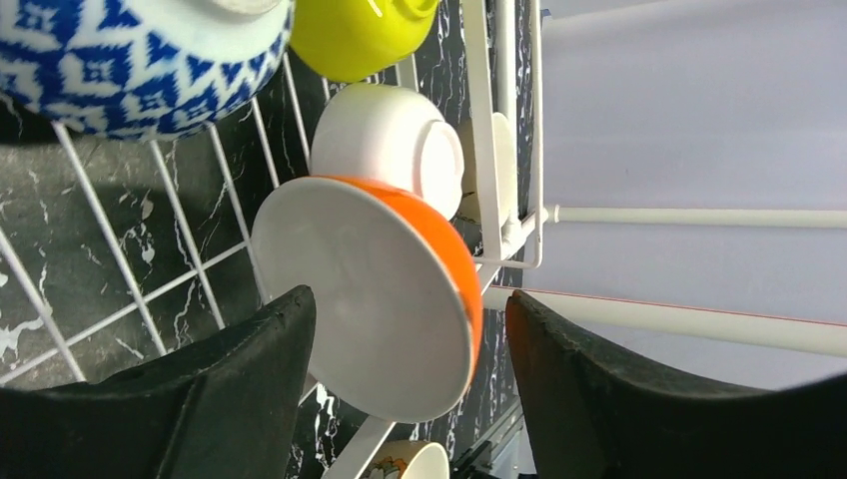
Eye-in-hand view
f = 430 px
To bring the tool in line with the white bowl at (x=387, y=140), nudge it left.
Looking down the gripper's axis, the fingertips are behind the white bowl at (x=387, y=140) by 98 mm.
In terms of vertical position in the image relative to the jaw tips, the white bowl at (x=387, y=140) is further up.
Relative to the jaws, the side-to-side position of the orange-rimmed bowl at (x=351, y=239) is 23 mm left.
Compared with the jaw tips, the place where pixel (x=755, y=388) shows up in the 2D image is lower.
